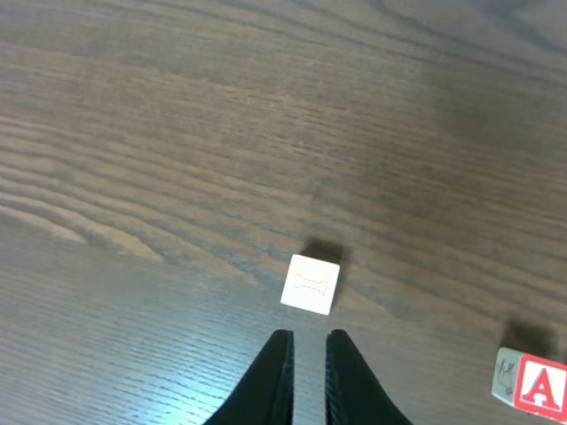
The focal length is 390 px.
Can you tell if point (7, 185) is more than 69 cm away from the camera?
no
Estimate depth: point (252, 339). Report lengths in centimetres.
~25.6 cm
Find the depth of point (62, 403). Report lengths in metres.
~0.261 m
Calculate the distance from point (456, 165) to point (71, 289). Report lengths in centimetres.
~28.6 cm
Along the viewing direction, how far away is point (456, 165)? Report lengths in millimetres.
~266 mm
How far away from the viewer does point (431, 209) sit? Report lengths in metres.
~0.261 m
